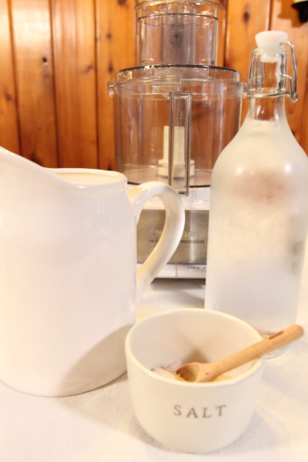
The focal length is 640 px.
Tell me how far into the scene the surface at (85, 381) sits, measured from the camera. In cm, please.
roughly 60.4 centimeters
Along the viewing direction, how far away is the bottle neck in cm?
roughly 63.6 centimeters
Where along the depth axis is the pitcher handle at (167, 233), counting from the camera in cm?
roughly 68.5 centimeters
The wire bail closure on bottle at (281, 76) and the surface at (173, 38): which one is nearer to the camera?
the wire bail closure on bottle at (281, 76)
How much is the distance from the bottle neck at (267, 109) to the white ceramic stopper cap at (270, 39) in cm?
roughly 6.7 centimeters
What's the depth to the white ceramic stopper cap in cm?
roughly 61.2 centimeters
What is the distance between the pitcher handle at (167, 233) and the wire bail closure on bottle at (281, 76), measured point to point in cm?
roughly 19.8 centimeters
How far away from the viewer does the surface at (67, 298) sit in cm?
roughly 57.1 centimeters
